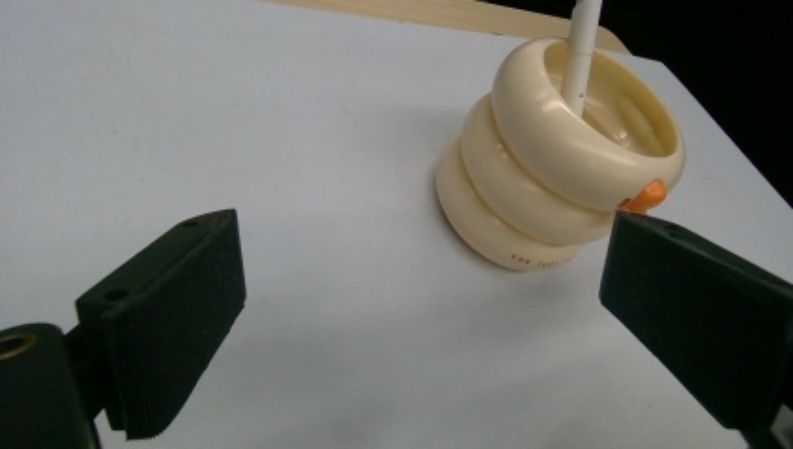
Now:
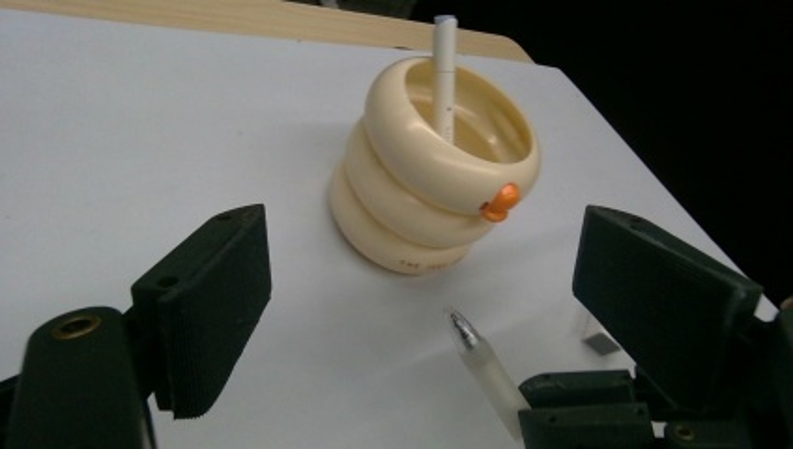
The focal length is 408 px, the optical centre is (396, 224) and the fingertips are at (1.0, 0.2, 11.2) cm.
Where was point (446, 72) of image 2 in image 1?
[584, 54]
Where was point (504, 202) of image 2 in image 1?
[646, 201]
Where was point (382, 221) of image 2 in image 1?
[496, 210]
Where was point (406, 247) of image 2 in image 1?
[519, 241]
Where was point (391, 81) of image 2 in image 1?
[527, 60]
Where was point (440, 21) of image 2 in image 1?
[580, 1]
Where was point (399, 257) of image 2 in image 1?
[510, 251]
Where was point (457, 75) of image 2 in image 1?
[592, 59]
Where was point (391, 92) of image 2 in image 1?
[528, 71]
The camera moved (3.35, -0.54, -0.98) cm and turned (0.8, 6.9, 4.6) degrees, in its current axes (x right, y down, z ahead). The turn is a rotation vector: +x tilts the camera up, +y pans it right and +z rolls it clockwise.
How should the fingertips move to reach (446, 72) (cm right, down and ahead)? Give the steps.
Same point in image 1: (584, 54)
Lens distortion: small
Corrected for the turn = (584, 54) rotated by (-0.8, -6.9, -4.6) degrees = (513, 56)
Parallax in x = 513 - 446 = 67 px
Pixels from centre = 513 - 396 = 117 px
Depth = (focal length * move right - pixels from centre * move ahead) / parallax = (408 * 3.35 - 117 * (-0.98)) / 67 = (1366.8 - (-114.66)) / 67 = 1481.46 / 67 = 22.1 cm
Right of the camera = (x - centre x) * depth / focal length = (446 - 396) * 22.1 / 408 = 2.7 cm
Down from the camera = (y - centre y) * depth / focal length = (72 - 224) * 22.1 / 408 = -8.2 cm
From the fingertips = (right, down, depth) - fingertips = (2.7, -8.2, 22.1) - (1.0, 0.2, 11.2) = (1.7, -8.4, 10.9) cm
Between the fingers? no
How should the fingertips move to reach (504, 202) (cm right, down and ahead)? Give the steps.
Same point in image 1: (646, 201)
Lens distortion: small
Corrected for the turn = (646, 201) rotated by (-0.8, -6.9, -4.6) degrees = (580, 191)
Parallax in x = 580 - 504 = 76 px
Pixels from centre = 580 - 396 = 184 px
Depth = (focal length * move right - pixels from centre * move ahead) / parallax = (408 * 3.35 - 184 * (-0.98)) / 76 = (1366.8 - (-180.32)) / 76 = 1547.12 / 76 = 20.4 cm
Right of the camera = (x - centre x) * depth / focal length = (504 - 396) * 20.4 / 408 = 5.4 cm
Down from the camera = (y - centre y) * depth / focal length = (202 - 224) * 20.4 / 408 = -1.1 cm
From the fingertips = (right, down, depth) - fingertips = (5.4, -1.1, 20.4) - (1.0, 0.2, 11.2) = (4.4, -1.3, 9.2) cm
Between the fingers? no
